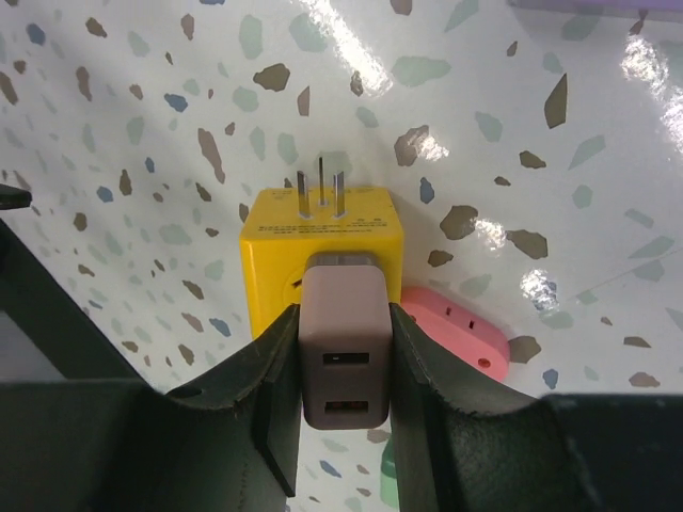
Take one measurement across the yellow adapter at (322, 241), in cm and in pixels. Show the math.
True span ≈ 5.9 cm
Edge pixels: (242, 262), (399, 222)
Apparent span = √((399 - 242)² + (262 - 222)²) = 162 px
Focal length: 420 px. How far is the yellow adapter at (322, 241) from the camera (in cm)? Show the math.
Depth = focal length × true span / apparent span = 420 × 5.9 / 162 = 15.3 cm
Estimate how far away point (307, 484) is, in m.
0.336
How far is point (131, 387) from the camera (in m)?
0.034
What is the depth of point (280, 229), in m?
0.152
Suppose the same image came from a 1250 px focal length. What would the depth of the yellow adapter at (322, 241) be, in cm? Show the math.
Depth = focal length × true span / apparent span = 1250 × 5.9 / 162 = 45.5 cm
